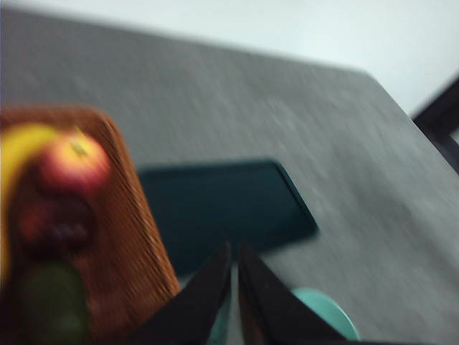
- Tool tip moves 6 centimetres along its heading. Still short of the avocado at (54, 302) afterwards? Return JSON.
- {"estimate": true}
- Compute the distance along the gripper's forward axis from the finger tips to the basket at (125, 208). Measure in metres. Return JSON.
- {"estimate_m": 0.223}
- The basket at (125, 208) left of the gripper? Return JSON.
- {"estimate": true}
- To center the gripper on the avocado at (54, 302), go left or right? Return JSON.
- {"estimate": "left"}
